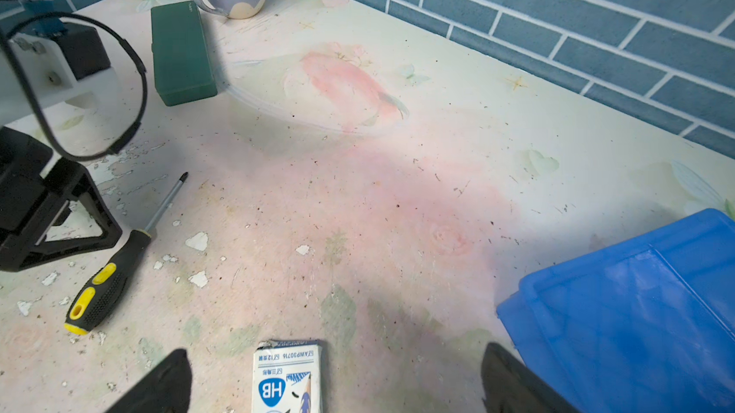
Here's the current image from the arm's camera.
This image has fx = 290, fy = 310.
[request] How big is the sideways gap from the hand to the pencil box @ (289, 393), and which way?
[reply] 2.7 centimeters to the left
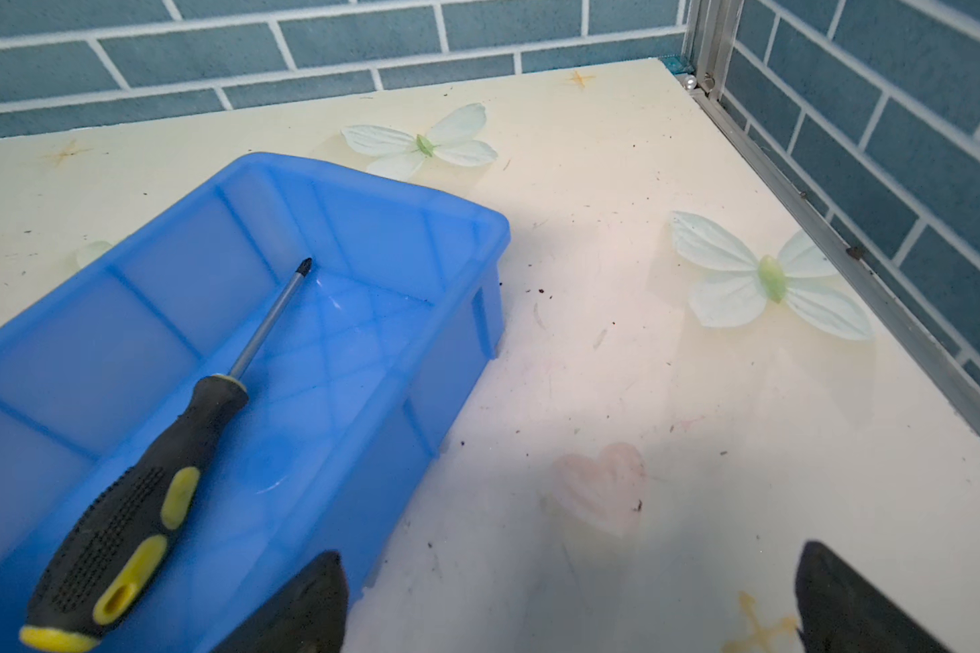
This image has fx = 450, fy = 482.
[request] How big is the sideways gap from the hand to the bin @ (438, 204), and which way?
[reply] 5.1 centimeters to the left
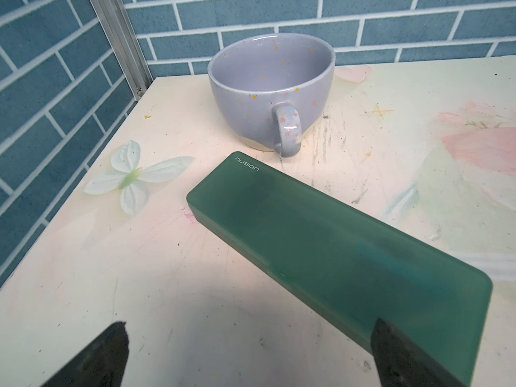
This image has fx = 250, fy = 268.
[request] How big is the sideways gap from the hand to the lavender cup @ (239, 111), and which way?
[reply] 1.0 centimeters to the left
